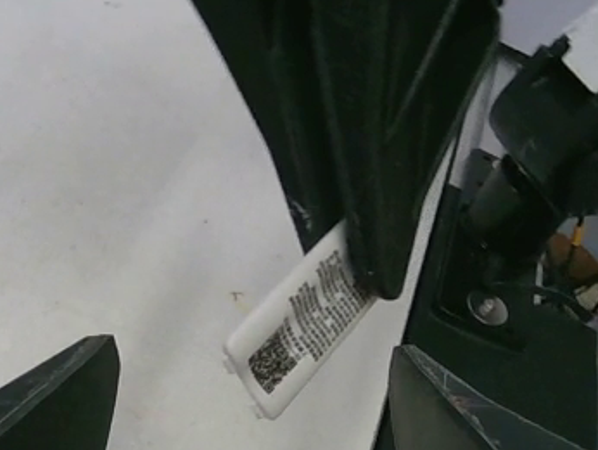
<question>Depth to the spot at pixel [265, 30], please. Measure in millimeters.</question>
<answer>Somewhere near 151 mm.</answer>
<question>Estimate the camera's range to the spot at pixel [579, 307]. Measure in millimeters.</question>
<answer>I'd estimate 498 mm.</answer>
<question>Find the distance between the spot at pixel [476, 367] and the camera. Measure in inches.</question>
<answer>That's 17.1 in.</answer>
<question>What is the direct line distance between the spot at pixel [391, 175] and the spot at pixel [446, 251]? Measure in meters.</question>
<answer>~0.343 m</answer>
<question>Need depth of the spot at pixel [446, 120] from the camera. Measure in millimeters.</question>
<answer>178 mm from the camera.</answer>
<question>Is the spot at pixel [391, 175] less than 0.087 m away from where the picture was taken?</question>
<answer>no</answer>
